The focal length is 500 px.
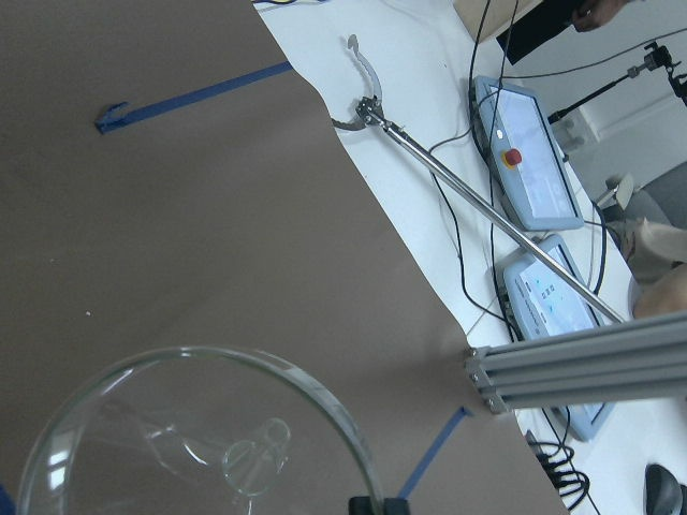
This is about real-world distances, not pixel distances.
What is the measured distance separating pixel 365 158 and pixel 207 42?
0.972ft

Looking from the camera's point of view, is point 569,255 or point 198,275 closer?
point 198,275

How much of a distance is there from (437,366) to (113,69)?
38.7 cm

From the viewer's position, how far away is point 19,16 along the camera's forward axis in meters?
0.348

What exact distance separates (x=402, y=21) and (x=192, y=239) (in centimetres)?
66.5

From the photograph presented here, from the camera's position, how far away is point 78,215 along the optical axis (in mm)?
332

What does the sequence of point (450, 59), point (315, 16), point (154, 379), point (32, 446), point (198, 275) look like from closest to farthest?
1. point (32, 446)
2. point (154, 379)
3. point (198, 275)
4. point (315, 16)
5. point (450, 59)

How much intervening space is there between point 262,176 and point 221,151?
40mm

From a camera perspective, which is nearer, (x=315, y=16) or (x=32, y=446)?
(x=32, y=446)

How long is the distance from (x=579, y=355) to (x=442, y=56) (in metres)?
0.655

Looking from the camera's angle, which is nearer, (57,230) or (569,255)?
(57,230)

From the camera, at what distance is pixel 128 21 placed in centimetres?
40.2

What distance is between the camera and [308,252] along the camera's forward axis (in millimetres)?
443

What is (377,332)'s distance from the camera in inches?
18.29

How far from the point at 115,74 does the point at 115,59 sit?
1.4cm

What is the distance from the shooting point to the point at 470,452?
1.611 feet

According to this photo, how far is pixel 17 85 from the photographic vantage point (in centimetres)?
33.4

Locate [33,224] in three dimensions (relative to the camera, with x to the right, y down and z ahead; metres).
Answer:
(-0.195, -0.022, 0.314)

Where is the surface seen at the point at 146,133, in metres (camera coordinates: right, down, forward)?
(-0.151, -0.097, 0.381)

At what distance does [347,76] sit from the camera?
73.9 cm

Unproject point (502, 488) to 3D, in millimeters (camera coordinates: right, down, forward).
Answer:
(161, 231, 504)

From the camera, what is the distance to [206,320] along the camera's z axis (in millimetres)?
364

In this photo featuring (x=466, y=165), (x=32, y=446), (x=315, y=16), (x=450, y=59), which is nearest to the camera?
(x=32, y=446)
